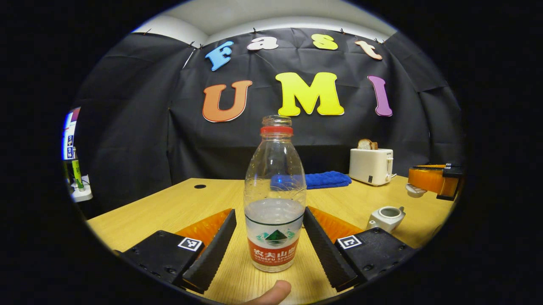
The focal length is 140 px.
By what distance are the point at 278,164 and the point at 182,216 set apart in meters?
0.305

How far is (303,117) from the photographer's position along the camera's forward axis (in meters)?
0.601

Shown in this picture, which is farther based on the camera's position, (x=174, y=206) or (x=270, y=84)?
(x=270, y=84)

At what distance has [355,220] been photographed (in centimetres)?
22.2

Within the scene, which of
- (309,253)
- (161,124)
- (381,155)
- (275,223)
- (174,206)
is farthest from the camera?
(161,124)

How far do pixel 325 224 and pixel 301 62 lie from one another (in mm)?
847

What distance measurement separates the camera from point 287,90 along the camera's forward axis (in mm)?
601

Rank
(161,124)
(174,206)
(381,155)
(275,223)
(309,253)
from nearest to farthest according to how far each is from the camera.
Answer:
(275,223) → (309,253) → (174,206) → (381,155) → (161,124)

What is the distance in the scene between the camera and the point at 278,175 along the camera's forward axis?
0.103 metres

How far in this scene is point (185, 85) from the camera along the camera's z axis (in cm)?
62.9

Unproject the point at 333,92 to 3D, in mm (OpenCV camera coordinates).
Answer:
(326, -367, 576)

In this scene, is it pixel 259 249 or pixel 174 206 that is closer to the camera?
pixel 259 249

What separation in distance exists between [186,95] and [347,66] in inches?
39.50

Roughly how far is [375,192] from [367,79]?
27.30 inches

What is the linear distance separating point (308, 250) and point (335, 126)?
0.598 meters

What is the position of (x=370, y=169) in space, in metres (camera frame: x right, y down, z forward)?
(0.391, 0.068, 0.423)

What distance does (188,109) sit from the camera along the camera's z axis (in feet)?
2.059

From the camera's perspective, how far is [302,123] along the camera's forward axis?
1.973 ft

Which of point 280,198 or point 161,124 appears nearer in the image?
point 280,198

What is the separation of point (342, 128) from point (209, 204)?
0.658 m

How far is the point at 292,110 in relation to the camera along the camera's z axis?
1.984ft

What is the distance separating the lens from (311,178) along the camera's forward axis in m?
0.540

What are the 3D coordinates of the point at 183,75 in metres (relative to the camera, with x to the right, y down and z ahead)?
(-0.612, -0.626, 0.627)
